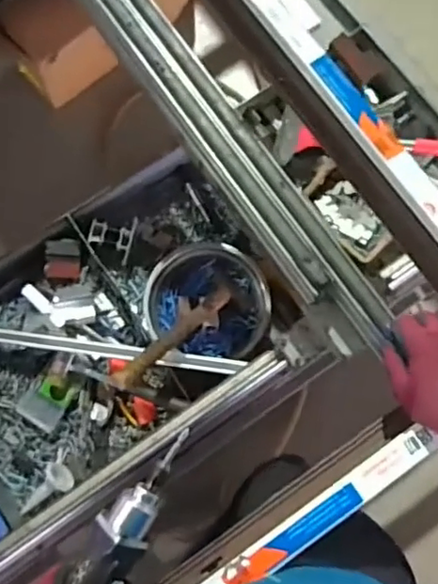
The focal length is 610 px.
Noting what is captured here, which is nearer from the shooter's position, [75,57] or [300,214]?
[300,214]

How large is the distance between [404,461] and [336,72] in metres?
0.44

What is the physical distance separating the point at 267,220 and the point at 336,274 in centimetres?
10.6

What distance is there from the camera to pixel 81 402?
3.334 ft

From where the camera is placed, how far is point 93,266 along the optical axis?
1.07m

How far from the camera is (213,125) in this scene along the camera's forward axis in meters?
0.78

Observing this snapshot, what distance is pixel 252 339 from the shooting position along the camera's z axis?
1.00m

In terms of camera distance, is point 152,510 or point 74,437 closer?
point 152,510

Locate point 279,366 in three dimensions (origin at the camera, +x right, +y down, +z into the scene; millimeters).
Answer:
(85, 105, 839)

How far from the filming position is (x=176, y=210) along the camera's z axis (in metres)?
1.13

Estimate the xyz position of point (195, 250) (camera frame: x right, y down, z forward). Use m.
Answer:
(-0.038, -0.068, 1.029)

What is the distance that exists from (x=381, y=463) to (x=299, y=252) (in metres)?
0.26

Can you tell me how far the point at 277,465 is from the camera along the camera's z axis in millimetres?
997

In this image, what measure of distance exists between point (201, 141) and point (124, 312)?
1.245ft

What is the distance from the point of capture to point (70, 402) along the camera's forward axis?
1.02 m

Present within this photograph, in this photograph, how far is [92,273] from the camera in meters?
1.07

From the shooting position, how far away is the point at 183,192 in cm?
114.0

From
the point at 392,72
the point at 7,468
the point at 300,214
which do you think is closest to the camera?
the point at 300,214

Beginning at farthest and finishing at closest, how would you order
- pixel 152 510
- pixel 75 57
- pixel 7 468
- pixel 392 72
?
1. pixel 75 57
2. pixel 392 72
3. pixel 7 468
4. pixel 152 510

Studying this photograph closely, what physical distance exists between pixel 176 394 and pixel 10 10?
117.2 cm

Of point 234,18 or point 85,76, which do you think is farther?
point 85,76

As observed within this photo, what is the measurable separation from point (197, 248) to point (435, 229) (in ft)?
1.49

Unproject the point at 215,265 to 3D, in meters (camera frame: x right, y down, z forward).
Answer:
(-0.005, -0.043, 1.036)
